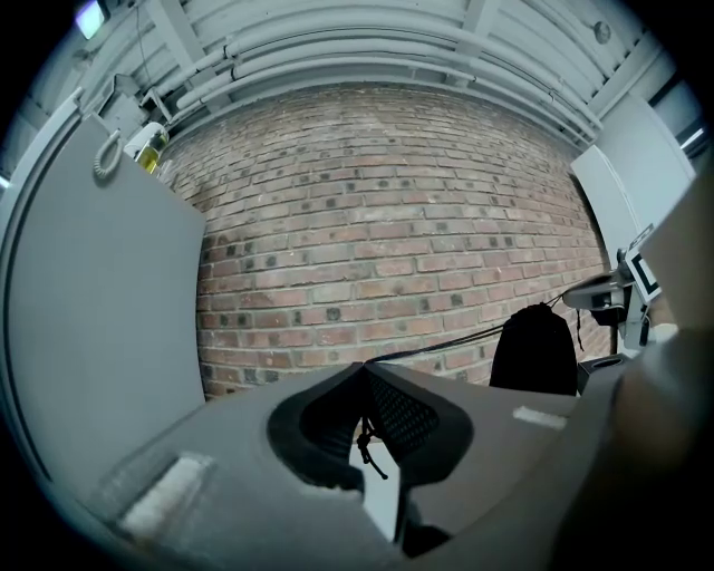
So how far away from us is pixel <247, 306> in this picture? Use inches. 18.1 in
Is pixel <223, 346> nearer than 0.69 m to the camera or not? yep
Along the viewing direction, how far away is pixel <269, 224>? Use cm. 50.3 cm
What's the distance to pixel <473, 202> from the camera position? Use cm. 50.9 cm
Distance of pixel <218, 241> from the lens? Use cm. 49.9 cm
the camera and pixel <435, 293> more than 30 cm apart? yep
